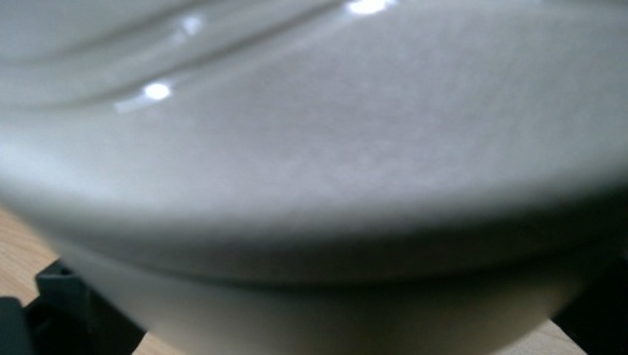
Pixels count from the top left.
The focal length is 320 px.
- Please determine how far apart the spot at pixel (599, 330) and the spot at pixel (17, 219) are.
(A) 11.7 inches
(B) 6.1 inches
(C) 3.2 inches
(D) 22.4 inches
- A
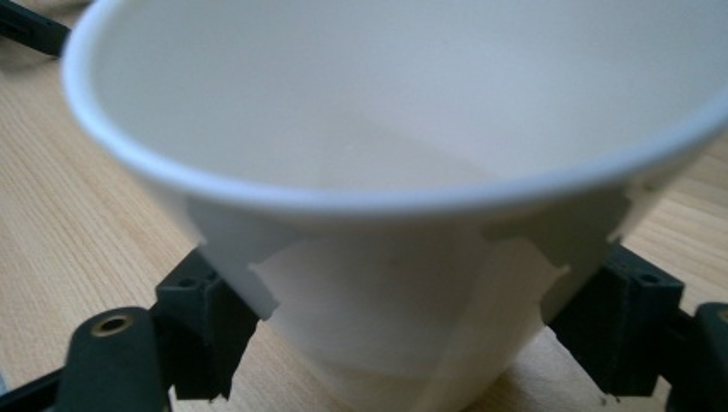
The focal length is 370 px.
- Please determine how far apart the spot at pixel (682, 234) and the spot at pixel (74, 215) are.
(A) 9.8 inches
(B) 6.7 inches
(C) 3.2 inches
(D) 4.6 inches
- A
